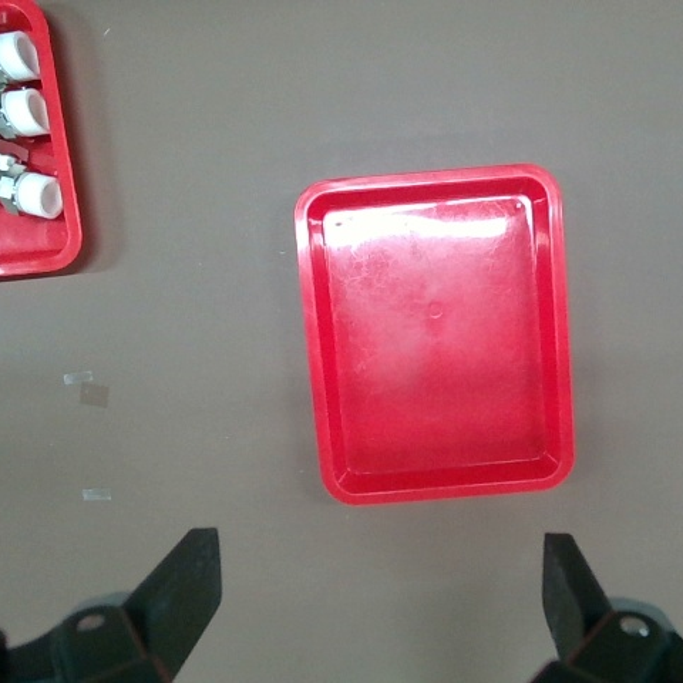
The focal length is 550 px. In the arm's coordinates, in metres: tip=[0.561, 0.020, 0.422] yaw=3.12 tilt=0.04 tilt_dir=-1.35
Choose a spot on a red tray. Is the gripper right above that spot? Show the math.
Red tray: at (434, 271)
Going straight down, the gripper lands at: (413, 368)
Gap right in the picture: about 0.024 m
Gap up in the picture: about 0.102 m
Picture right, in the arm's axes = (cos(yaw), sin(yaw)) = (cos(3.12), sin(3.12)) = (-1.000, 0.022)
Picture up, in the arm's axes = (-sin(yaw), cos(yaw)) = (-0.022, -1.000)
Move = gap right * picture right + gap up * picture up = 0.024 * (-1.000, 0.022) + 0.102 * (-0.022, -1.000) = (-0.026, -0.101) m
Goal = tip + move = (0.561, 0.020) + (-0.026, -0.101) = (0.535, -0.081) m
Length of the move = sqrt((-0.026)^2 + (-0.101)^2) = 0.104 m
Lined up (within 0.02 m)? 0.104 >= 0.02, so no
